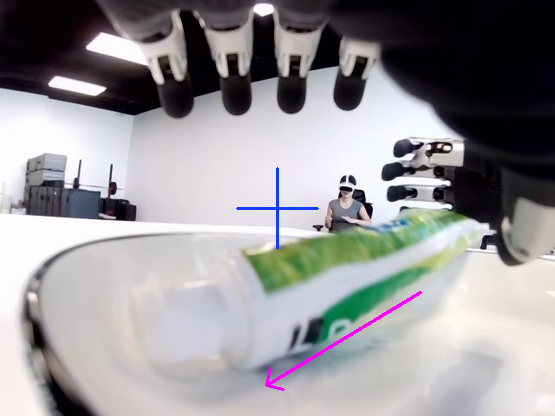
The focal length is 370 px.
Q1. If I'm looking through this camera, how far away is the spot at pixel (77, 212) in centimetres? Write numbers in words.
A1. three hundred eighty-four centimetres

